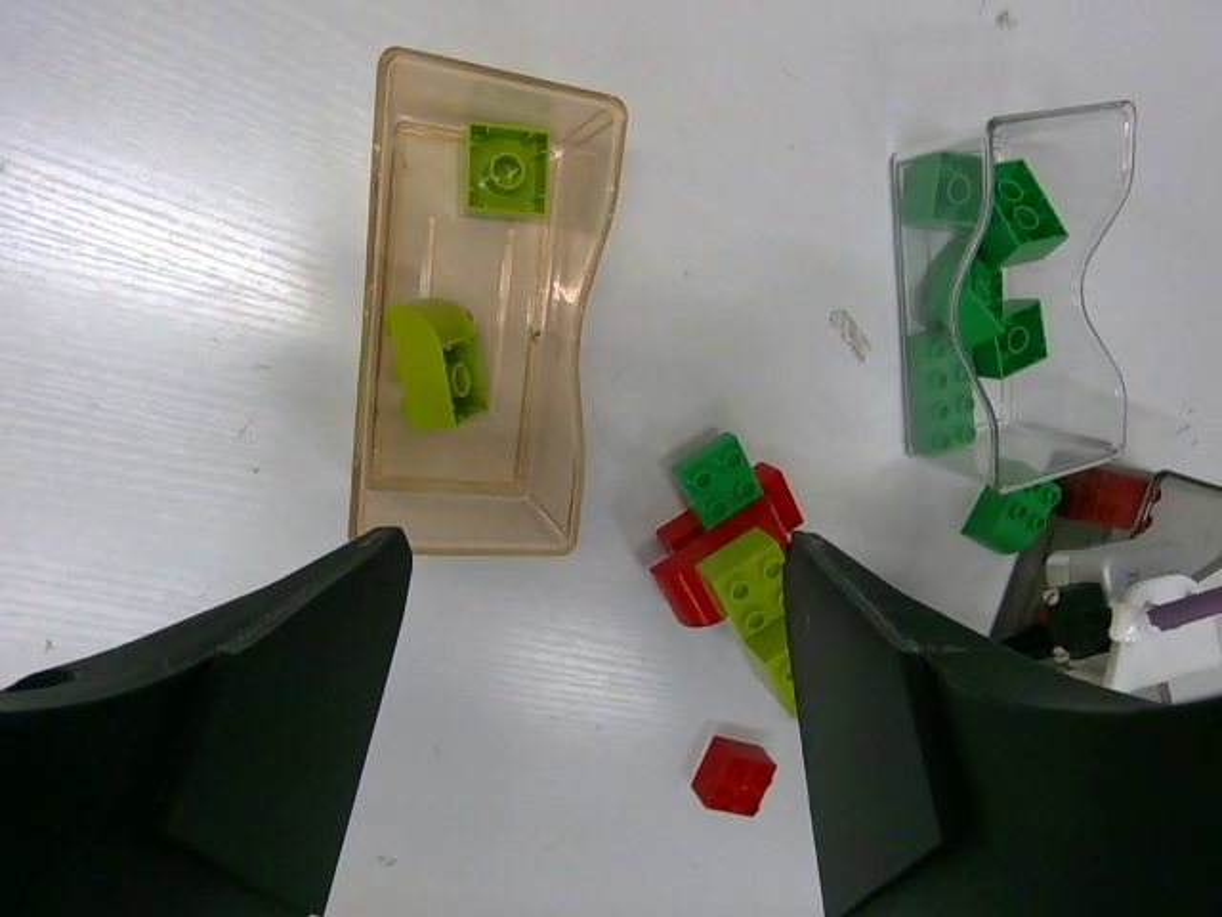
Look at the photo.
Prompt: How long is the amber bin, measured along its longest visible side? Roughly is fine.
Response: Roughly 16 cm.

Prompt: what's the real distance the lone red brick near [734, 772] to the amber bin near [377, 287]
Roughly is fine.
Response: Roughly 29 cm.

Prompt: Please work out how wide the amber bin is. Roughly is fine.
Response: Roughly 9 cm.

